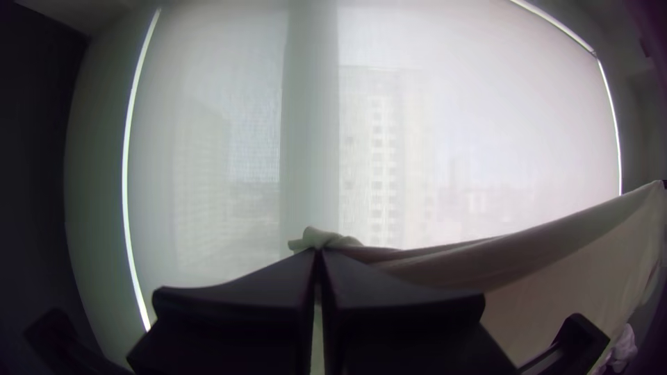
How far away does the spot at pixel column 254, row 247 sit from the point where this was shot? 539 mm
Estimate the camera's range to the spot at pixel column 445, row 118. 473 mm
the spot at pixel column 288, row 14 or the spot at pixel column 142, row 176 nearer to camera the spot at pixel column 288, row 14
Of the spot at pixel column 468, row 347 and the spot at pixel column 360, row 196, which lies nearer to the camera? the spot at pixel column 468, row 347
